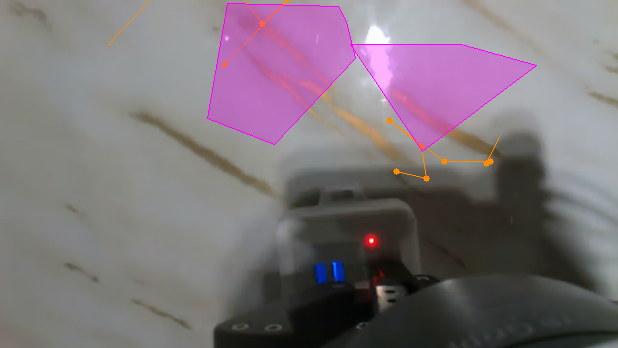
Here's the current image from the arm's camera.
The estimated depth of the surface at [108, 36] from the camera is 22.9 centimetres.
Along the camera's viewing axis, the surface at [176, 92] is 23.2 centimetres out.
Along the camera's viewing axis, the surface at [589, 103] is 22.5 centimetres out.
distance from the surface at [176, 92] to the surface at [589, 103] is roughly 21.5 centimetres
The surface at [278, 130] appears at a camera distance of 23.3 centimetres.
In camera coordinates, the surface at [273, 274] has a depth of 24.7 centimetres.
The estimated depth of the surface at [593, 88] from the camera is 22.3 centimetres.
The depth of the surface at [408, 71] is 22.6 centimetres.
